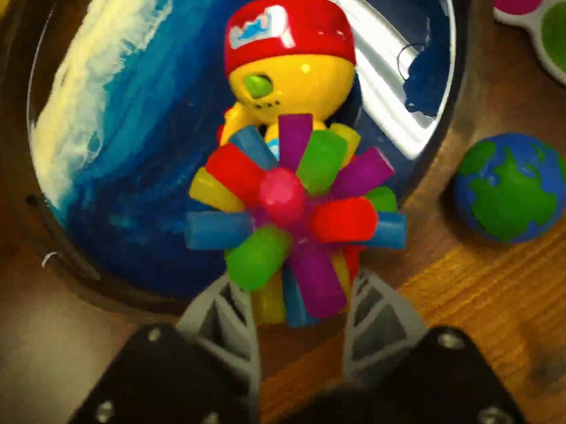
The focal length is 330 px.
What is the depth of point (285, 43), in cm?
15.7
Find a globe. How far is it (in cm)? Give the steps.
Pixel: (511, 182)
Edge pixels: (459, 165), (563, 210)
Size in pixels = √((563 - 459)² + (210 - 165)²) = 113 px
Physical size ≈ 5.8 cm
Depth = focal length · physical size / size in pixels = 330 · 5.8 / 113 = 16.9 cm
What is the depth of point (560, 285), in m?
0.199
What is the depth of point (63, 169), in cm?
28.0
